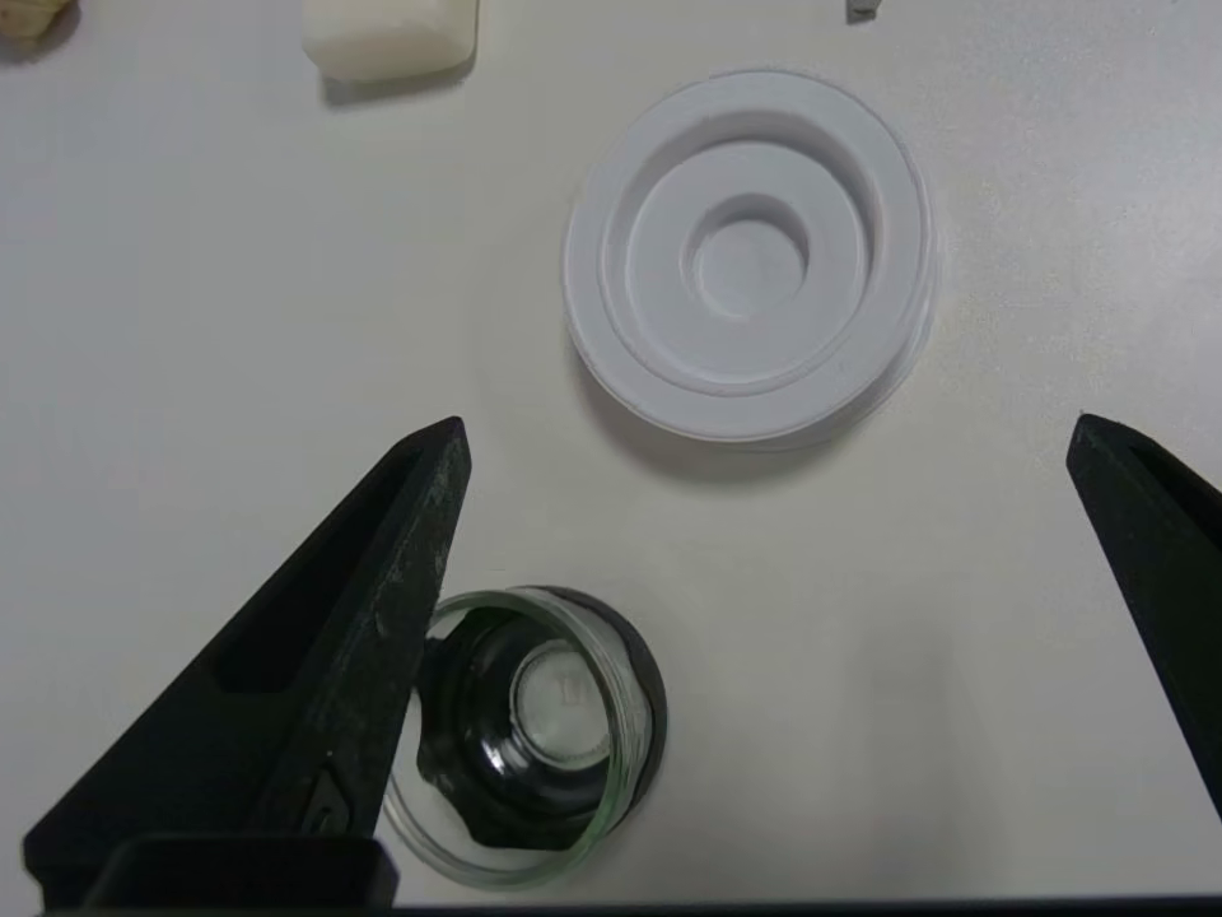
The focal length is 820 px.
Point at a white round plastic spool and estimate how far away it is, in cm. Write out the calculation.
Pixel: (751, 231)
Opposite edges: (750, 71), (750, 445)
Size in pixels = 445 - 71 = 374 px
True size ≈ 10.2 cm
Distance = focal length × true size / size in pixels = 820 × 10.2 / 374 = 22.4 cm
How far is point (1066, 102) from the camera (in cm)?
23.1
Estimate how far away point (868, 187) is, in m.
0.213
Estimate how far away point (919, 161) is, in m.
0.242
